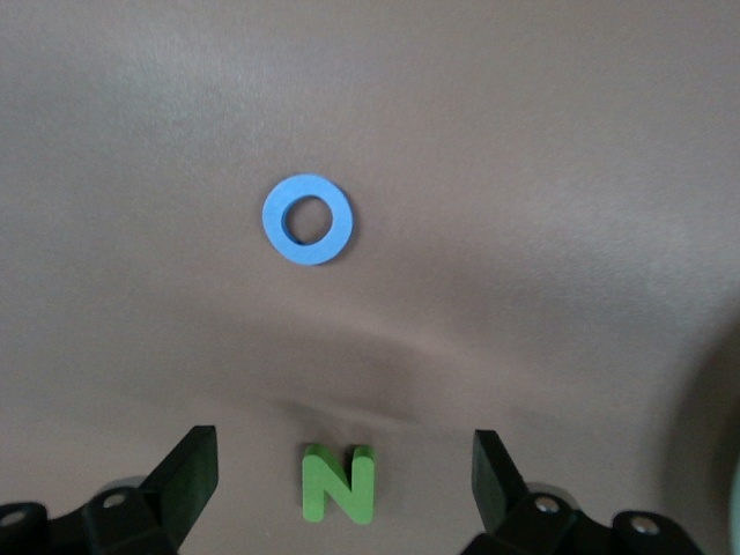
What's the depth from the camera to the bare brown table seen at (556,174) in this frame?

I'd say 16.6 cm.

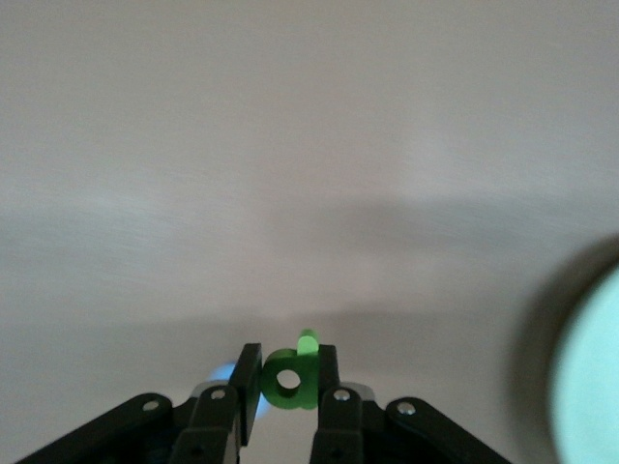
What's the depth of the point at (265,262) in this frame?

I'd say 21.8 cm.

